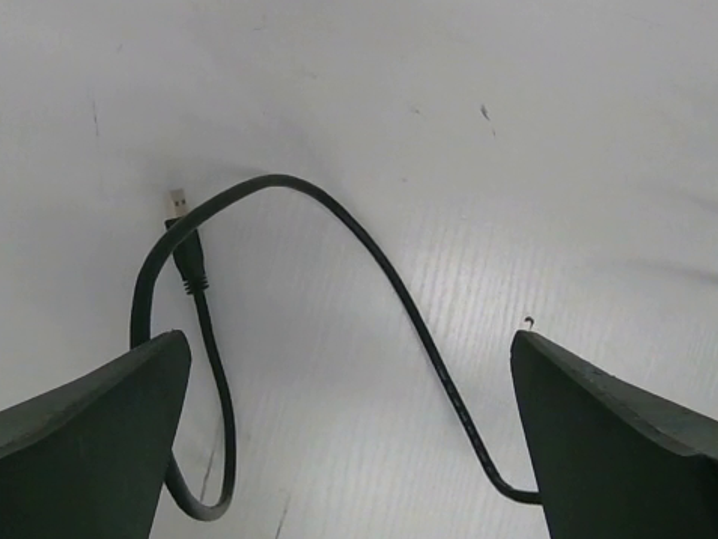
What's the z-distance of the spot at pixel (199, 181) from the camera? 27.9 centimetres
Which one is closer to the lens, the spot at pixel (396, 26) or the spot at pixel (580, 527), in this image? The spot at pixel (580, 527)
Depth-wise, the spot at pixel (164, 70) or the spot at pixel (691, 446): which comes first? The spot at pixel (691, 446)
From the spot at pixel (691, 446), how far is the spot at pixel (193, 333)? 23.9 centimetres
